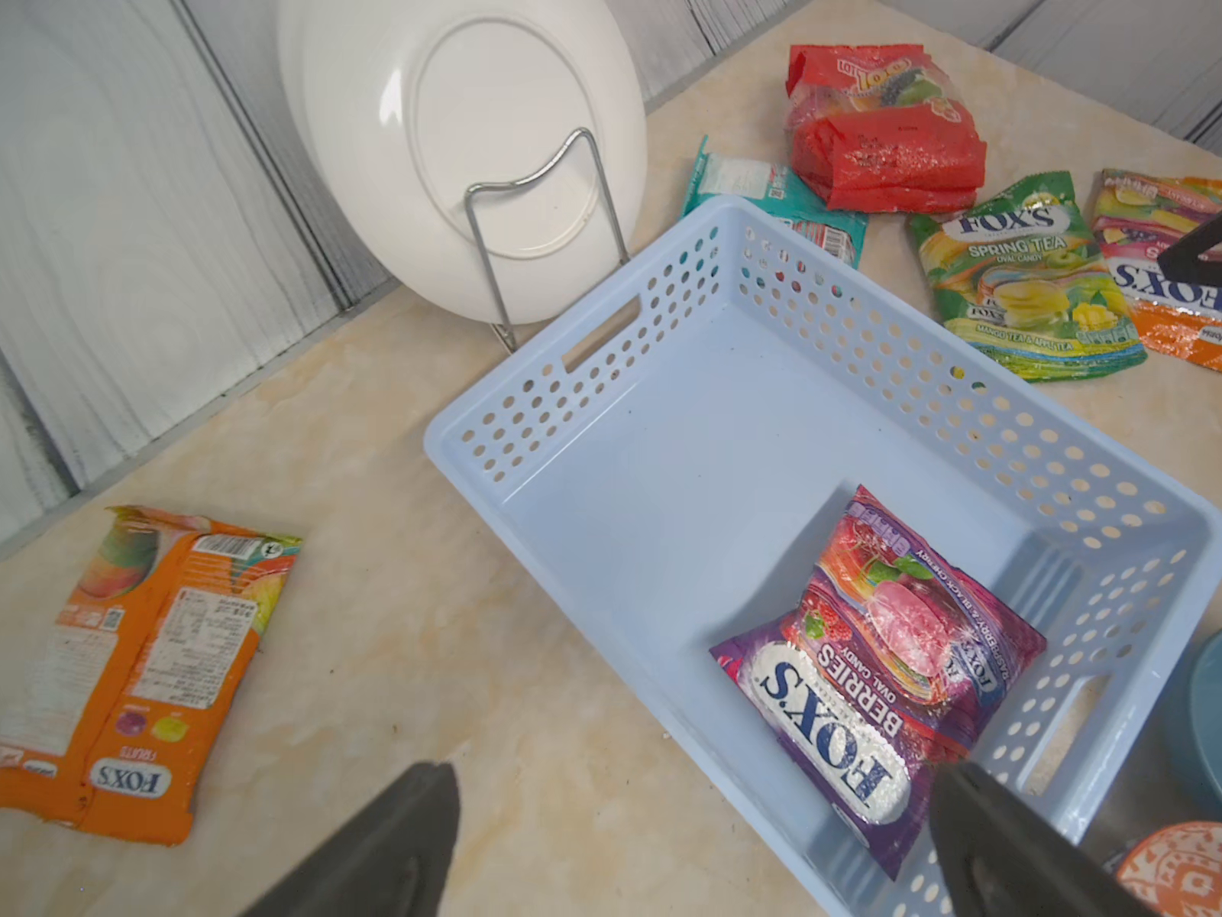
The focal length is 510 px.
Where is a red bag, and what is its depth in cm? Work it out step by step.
Position in the image: (886, 141)
Opposite edges: (787, 128), (974, 128)
Size in pixels = 974 - 787 = 187 px
Real size ≈ 14.5 cm
Depth = focal length · real size / size in pixels = 510 · 14.5 / 187 = 39.5 cm
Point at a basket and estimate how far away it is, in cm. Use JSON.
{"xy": [662, 450], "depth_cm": 34.9}
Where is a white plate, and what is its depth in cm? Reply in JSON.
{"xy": [448, 90], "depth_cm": 26.4}
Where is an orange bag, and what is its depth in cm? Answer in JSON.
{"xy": [92, 759], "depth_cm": 27.3}
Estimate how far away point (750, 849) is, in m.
0.263
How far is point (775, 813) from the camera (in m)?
0.267
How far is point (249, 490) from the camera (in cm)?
35.2
